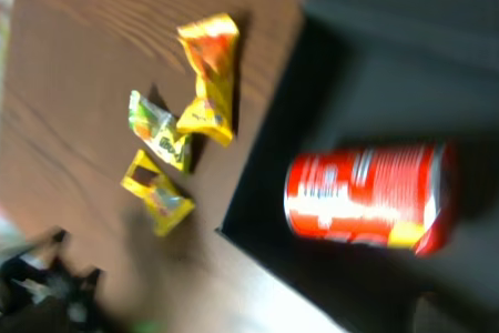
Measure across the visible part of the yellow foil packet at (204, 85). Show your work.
Actual size ≈ 11.6 cm
Edges: (202, 132), (209, 18)
Apparent size = √((209 − 202)² + (132 − 18)²) = 114 px
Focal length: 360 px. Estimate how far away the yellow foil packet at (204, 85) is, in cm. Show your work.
Distance from the camera = focal length × actual size / apparent size = 360 × 11.6 / 114 = 36.6 cm
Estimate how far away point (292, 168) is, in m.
0.27
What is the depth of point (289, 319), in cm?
35.7
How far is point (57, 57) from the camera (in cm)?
60.2
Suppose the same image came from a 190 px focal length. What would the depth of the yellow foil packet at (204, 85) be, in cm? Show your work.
Distance from the camera = focal length × actual size / apparent size = 190 × 11.6 / 114 = 19.3 cm
